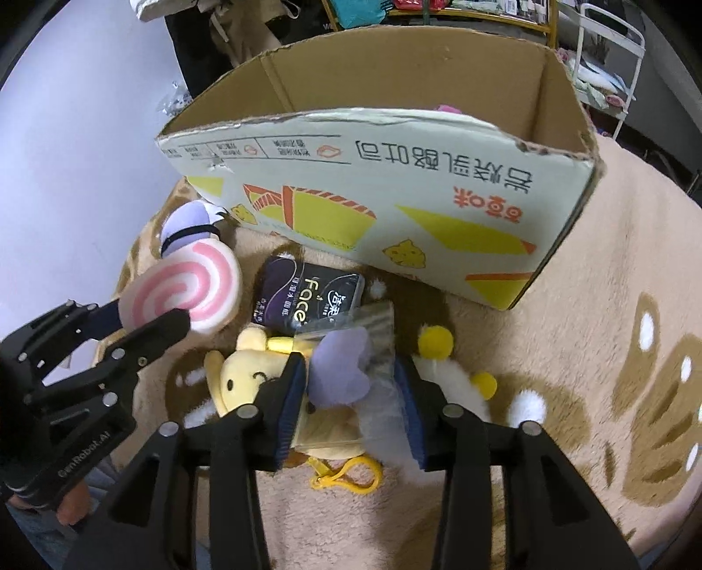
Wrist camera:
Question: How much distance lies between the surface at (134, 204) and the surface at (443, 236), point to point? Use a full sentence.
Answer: The direct distance between the surface at (134, 204) and the surface at (443, 236) works out to 113.8 centimetres.

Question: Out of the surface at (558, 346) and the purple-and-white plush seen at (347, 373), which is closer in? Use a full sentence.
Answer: Weighing the surface at (558, 346) against the purple-and-white plush seen at (347, 373) for camera distance, the nearer is the purple-and-white plush seen at (347, 373).

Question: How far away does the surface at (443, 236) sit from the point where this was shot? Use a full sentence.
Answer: The surface at (443, 236) sits 10.4 centimetres from the camera.

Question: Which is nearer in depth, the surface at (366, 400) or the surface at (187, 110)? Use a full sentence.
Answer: Of the surface at (366, 400) and the surface at (187, 110), the shallower in depth is the surface at (366, 400).

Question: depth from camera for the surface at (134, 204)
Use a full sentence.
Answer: Measured from the camera, the surface at (134, 204) is 76.2 centimetres away.

